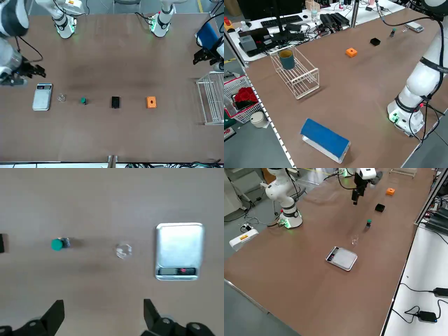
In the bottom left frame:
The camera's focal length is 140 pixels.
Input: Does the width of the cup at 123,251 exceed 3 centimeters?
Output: Yes
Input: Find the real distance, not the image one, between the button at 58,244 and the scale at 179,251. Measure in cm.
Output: Roughly 40.2 centimeters
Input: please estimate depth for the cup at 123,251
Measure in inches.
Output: Roughly 19.8 inches
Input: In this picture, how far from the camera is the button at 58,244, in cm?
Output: Roughly 43.6 centimeters
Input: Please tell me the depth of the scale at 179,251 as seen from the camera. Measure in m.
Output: Roughly 0.459 meters
